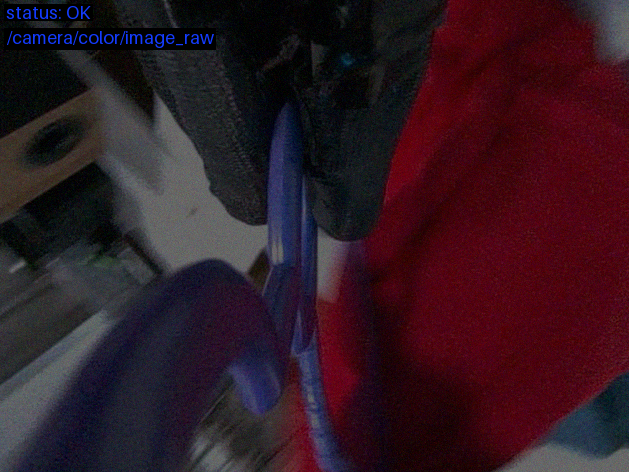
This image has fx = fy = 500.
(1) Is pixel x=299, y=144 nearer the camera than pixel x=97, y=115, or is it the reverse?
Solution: Pixel x=299, y=144
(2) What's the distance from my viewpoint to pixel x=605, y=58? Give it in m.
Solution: 0.245 m
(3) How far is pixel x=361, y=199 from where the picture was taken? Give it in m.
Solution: 0.074 m
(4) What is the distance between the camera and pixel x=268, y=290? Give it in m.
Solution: 0.069 m
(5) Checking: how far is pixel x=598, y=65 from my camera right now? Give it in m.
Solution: 0.240 m
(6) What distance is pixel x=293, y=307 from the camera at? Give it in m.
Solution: 0.071 m
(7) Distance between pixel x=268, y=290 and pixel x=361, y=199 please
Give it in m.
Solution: 0.019 m
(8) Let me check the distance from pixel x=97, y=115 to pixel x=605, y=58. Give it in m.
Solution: 0.792 m
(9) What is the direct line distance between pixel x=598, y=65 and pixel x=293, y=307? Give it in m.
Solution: 0.240 m
